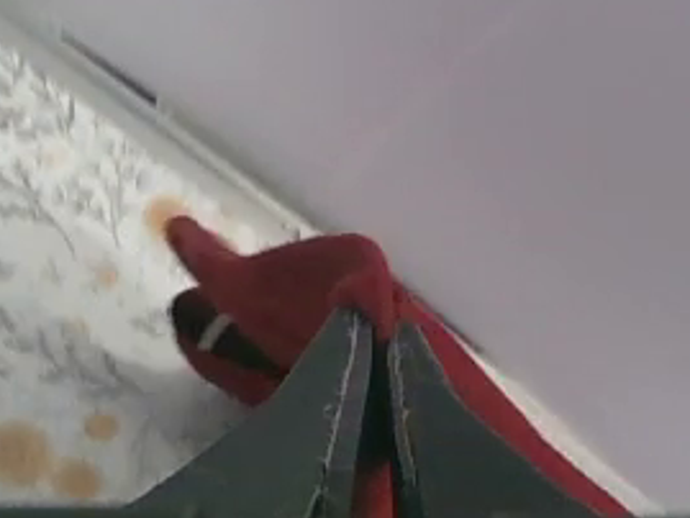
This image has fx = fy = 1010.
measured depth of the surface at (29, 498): 60.4 cm
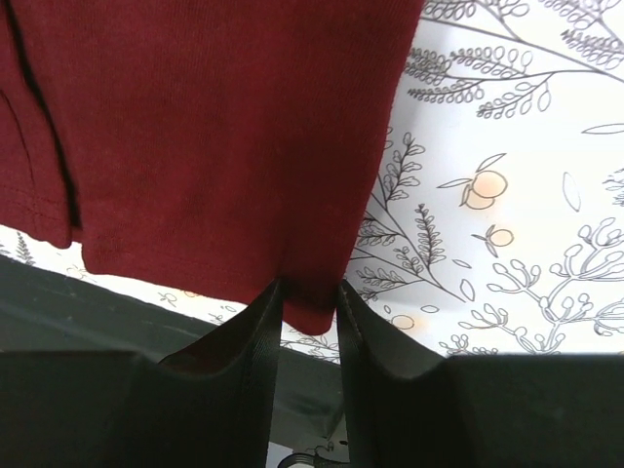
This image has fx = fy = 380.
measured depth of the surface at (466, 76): 9.2 cm
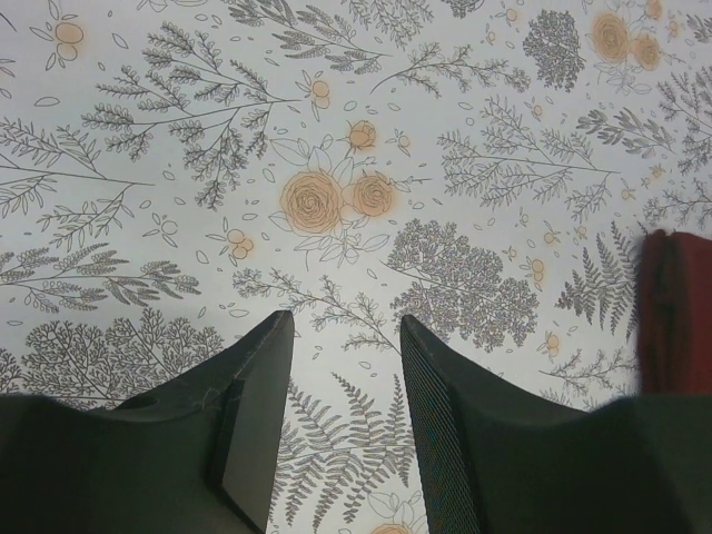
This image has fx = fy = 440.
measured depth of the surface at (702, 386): 31.6 cm
